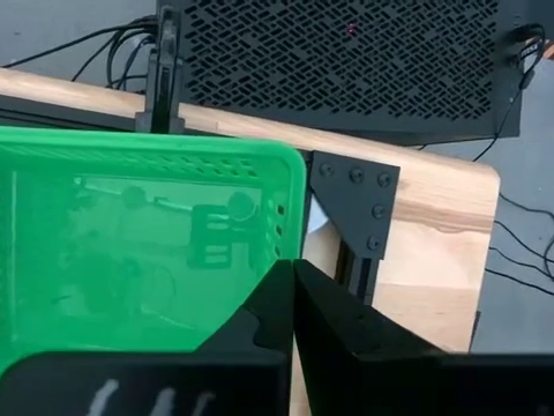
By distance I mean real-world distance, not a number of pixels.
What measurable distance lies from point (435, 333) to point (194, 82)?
0.363 meters

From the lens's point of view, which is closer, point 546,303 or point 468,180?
point 468,180

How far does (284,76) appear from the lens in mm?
483

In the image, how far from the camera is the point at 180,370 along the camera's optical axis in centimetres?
3.5

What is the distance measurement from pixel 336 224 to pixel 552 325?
5.956 feet

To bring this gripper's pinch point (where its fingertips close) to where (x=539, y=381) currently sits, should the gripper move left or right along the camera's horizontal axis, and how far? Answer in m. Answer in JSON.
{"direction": "right", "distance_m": 0.021}

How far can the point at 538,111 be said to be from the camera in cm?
144.5

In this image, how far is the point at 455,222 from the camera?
0.293m

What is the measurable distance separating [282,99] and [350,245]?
11.51 inches

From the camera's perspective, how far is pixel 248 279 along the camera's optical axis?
0.199 metres

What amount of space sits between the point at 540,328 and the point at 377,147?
5.723ft

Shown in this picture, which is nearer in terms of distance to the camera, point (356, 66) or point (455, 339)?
point (455, 339)

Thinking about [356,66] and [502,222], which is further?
[502,222]

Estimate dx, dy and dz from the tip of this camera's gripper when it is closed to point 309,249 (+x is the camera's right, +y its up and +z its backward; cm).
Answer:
(1.7, -0.7, -13.8)

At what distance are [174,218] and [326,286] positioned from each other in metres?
0.123

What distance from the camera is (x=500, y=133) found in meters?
0.631

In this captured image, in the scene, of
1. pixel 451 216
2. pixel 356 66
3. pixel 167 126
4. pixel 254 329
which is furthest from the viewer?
pixel 356 66

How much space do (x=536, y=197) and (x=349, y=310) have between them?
67.86 inches

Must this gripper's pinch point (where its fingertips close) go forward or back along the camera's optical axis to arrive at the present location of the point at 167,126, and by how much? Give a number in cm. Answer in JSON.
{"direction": "forward", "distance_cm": 7.0}

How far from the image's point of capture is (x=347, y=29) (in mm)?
517

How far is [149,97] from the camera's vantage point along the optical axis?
0.178 metres

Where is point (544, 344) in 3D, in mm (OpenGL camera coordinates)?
(1098, -564, -1604)

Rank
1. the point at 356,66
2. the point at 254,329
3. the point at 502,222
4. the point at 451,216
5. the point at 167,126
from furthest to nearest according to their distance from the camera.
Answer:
the point at 502,222 → the point at 356,66 → the point at 451,216 → the point at 167,126 → the point at 254,329

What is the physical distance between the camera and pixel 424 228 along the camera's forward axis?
0.927ft

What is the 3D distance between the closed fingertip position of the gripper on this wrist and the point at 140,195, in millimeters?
111

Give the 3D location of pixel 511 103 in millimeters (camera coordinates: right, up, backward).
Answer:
(380, 170, -633)

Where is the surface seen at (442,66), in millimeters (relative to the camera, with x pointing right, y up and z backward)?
(246, 211, -577)
